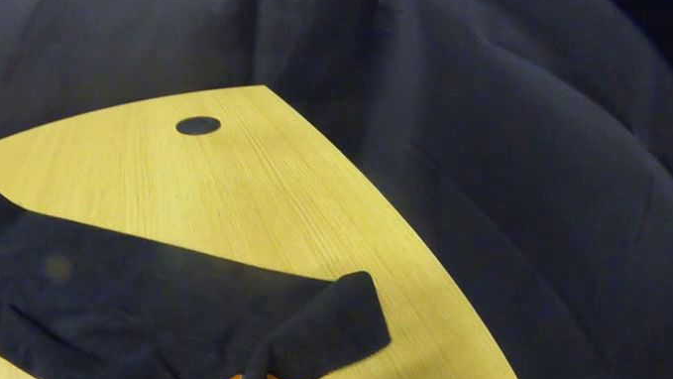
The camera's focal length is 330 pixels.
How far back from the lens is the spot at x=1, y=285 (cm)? That's 13.4 cm.
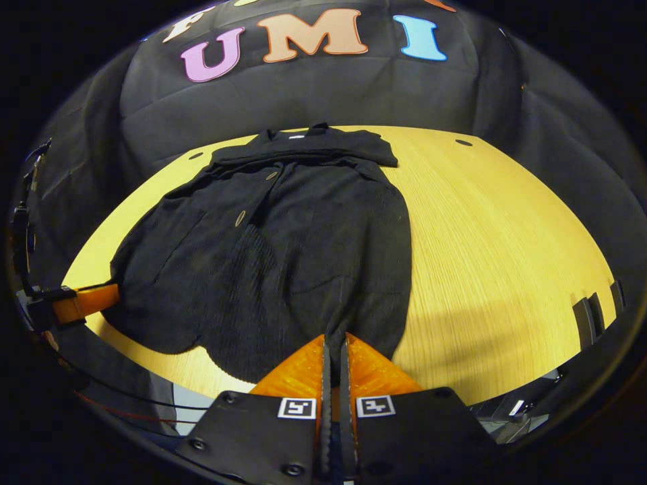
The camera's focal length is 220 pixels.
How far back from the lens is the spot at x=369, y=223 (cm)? That's 23.2 cm.
